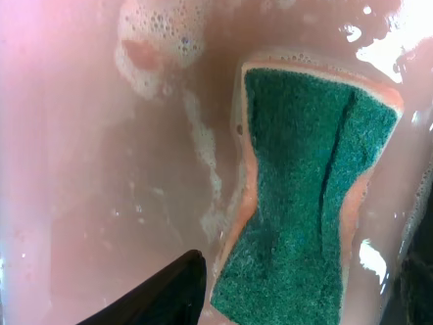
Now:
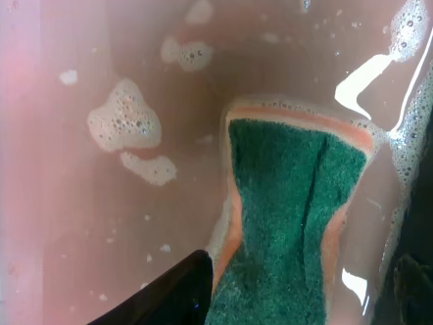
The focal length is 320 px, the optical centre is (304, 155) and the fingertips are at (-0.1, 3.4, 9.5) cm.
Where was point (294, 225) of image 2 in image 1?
[314, 189]
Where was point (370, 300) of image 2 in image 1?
[389, 276]
